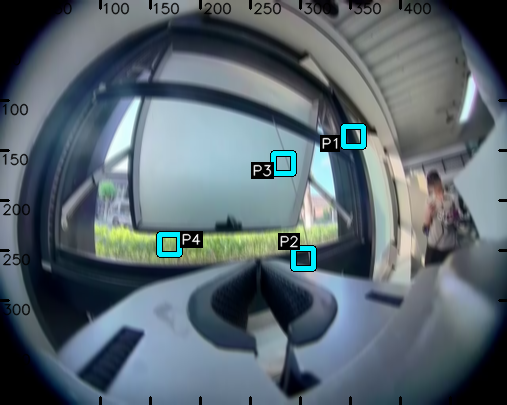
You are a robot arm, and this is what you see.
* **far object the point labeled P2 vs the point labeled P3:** the point labeled P3
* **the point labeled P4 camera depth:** 86.6 centimetres
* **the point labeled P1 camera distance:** 40.8 centimetres
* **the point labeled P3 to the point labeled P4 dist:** 108.3 centimetres
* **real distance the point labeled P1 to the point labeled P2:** 56.6 centimetres
